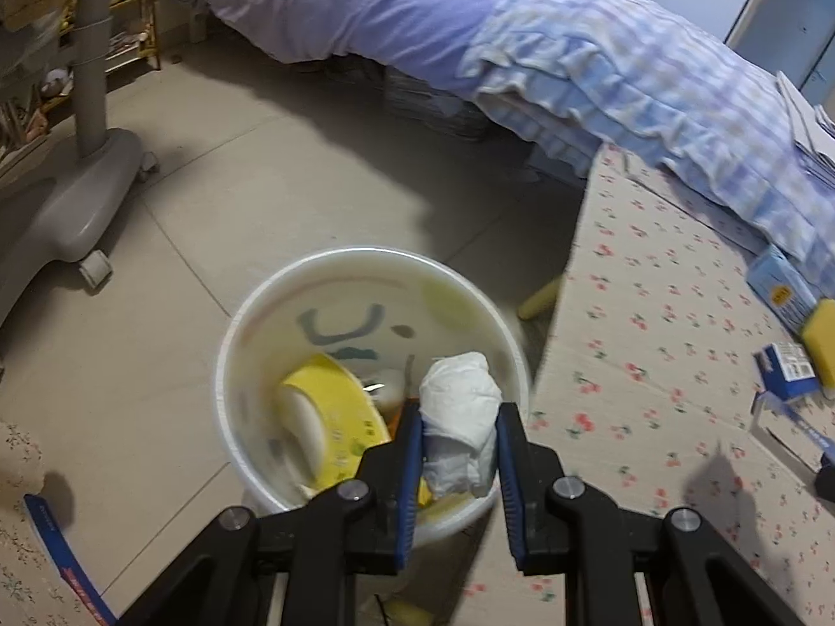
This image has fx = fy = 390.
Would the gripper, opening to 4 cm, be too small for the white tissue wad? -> no
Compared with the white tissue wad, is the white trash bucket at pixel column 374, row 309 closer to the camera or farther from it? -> farther
